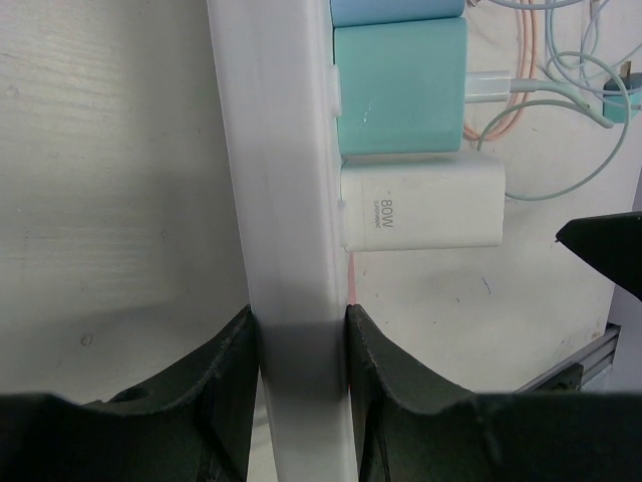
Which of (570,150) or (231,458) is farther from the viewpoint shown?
(570,150)

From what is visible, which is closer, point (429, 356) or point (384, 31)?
point (384, 31)

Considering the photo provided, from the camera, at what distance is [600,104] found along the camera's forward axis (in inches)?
17.02

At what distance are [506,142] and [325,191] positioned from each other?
0.844 ft

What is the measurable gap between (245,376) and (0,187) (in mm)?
96

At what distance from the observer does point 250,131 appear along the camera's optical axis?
10.7 centimetres

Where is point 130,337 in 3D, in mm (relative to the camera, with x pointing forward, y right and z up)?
(154, -78, -37)

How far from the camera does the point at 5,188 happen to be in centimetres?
12.1

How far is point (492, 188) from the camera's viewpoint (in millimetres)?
130

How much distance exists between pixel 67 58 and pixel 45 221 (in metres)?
0.053

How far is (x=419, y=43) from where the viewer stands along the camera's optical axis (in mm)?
122

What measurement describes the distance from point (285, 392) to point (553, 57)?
36.3cm

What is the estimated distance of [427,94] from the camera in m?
0.126

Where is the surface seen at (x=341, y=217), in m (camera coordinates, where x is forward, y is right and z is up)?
(0.126, 0.004, 0.009)

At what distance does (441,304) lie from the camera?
299 mm

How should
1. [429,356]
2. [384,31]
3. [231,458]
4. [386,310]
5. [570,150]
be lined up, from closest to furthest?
1. [231,458]
2. [384,31]
3. [386,310]
4. [429,356]
5. [570,150]

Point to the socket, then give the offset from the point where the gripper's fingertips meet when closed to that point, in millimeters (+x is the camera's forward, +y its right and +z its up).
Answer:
(286,201), offset (-36, -4, 37)

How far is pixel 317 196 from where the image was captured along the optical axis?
112 millimetres
